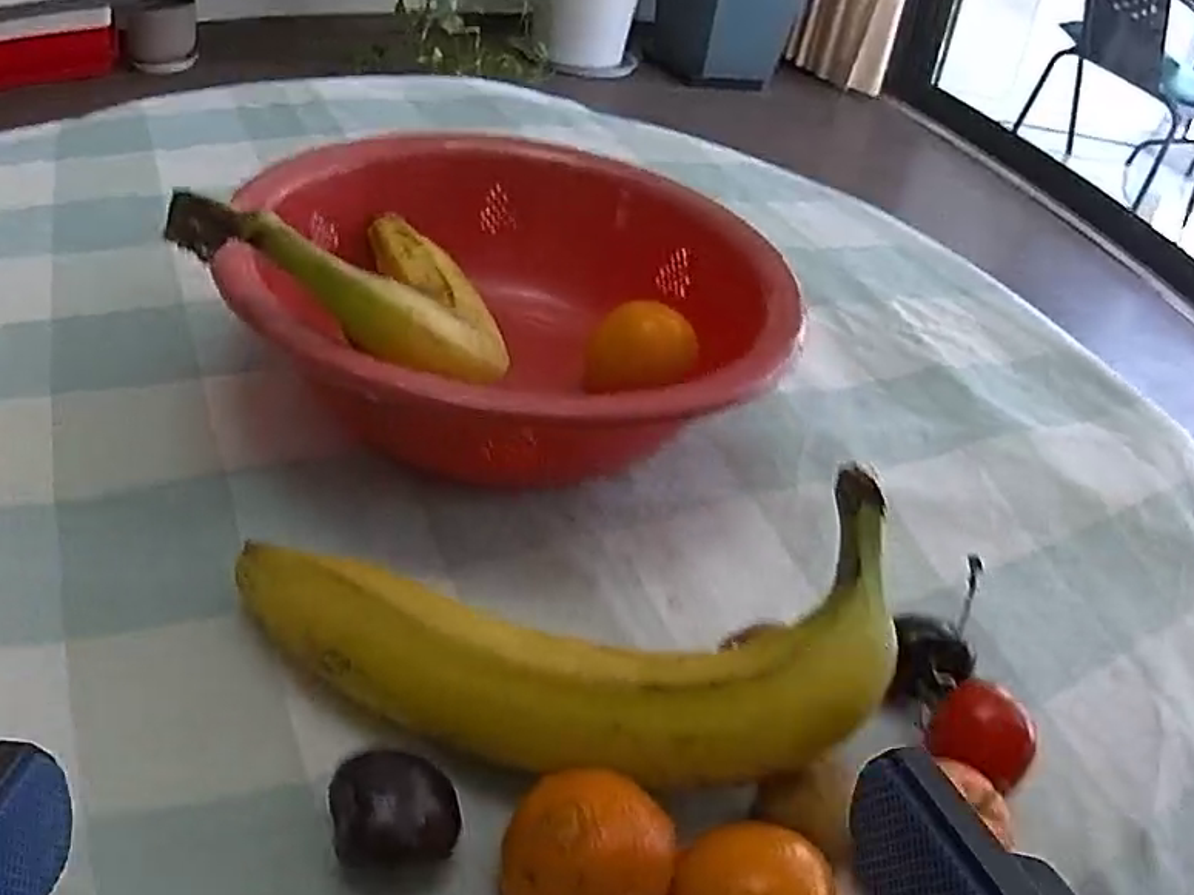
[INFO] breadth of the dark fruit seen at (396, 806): 30 millimeters.
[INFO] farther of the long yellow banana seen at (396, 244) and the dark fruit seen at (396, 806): The long yellow banana.
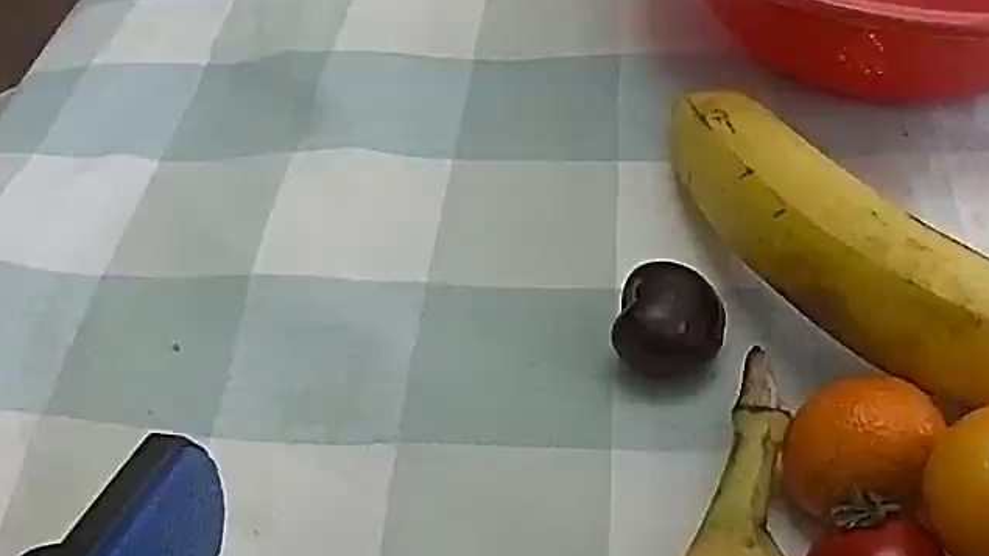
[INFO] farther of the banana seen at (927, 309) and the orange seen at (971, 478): The banana.
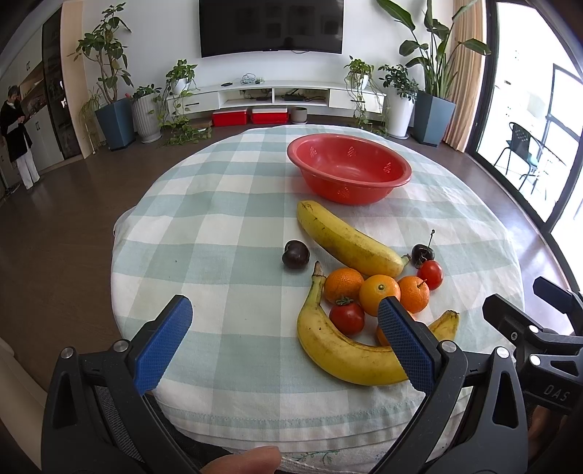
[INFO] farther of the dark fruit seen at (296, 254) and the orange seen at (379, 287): The dark fruit.
